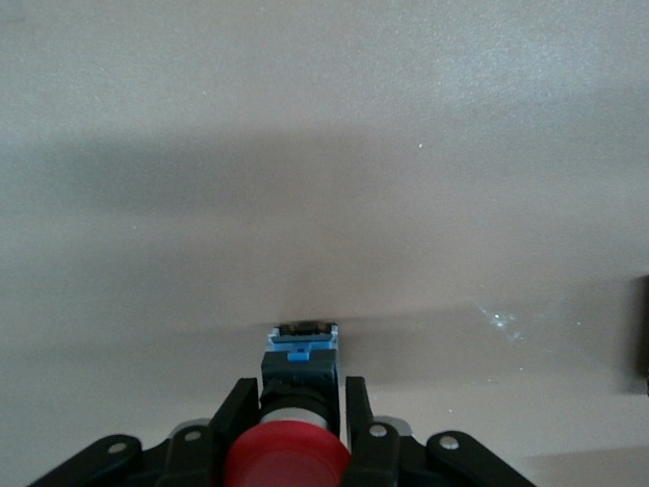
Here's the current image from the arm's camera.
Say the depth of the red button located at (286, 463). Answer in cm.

12.1 centimetres

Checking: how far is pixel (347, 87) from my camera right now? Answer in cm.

15.8 centimetres

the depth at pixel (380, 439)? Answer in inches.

4.4 inches

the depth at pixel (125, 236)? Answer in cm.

18.0 centimetres

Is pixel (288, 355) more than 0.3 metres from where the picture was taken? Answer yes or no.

no

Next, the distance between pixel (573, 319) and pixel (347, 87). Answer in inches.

5.8 inches

